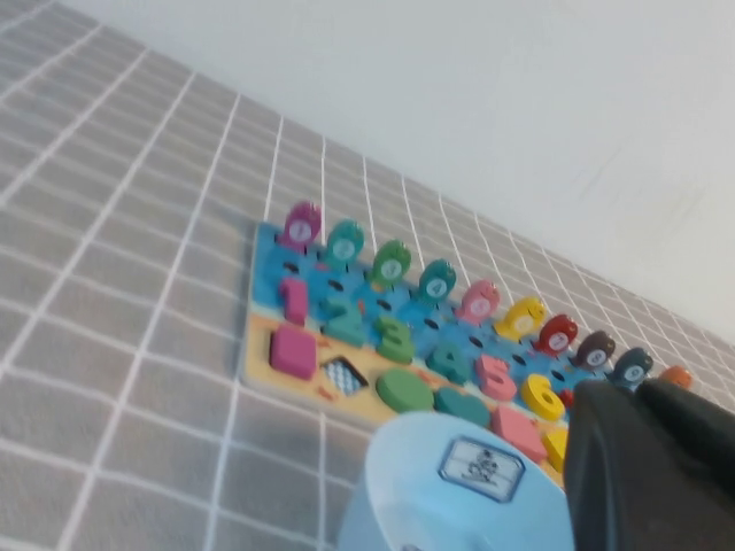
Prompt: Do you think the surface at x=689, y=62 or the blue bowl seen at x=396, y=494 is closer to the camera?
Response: The blue bowl seen at x=396, y=494.

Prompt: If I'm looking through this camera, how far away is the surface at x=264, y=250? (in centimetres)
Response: Approx. 47.0 cm.

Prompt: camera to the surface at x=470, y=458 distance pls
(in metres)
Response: Approx. 0.334 m.

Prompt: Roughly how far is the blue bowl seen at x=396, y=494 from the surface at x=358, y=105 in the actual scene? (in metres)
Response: Approx. 0.507 m.

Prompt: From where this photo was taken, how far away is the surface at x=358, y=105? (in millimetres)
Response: Approx. 743 mm.

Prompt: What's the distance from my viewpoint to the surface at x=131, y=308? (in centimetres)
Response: Approx. 35.3 cm.

